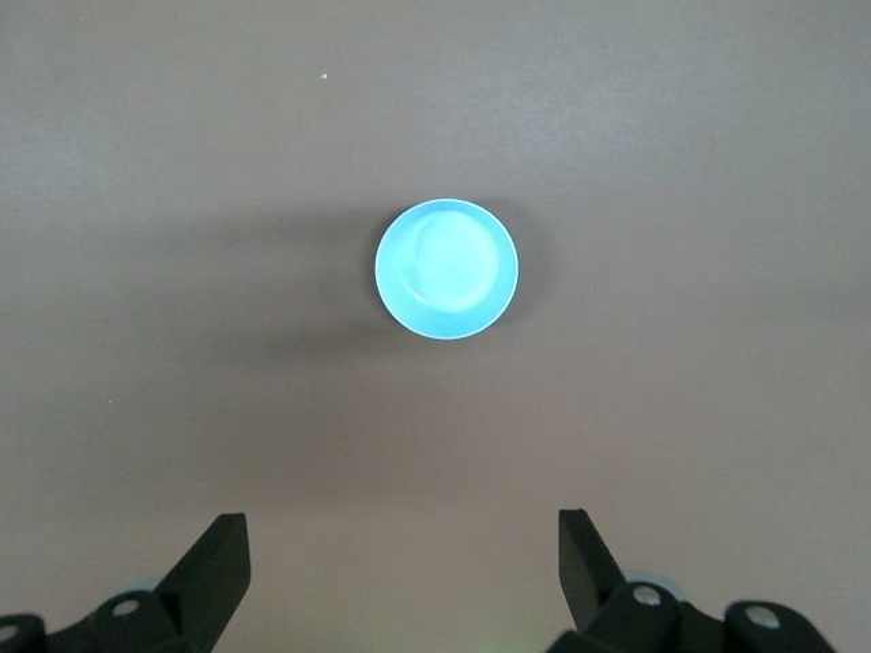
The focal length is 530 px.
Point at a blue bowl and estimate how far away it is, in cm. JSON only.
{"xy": [448, 268], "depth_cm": 48.6}
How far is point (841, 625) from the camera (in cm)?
59.2
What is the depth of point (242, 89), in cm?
44.6
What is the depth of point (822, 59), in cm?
42.3
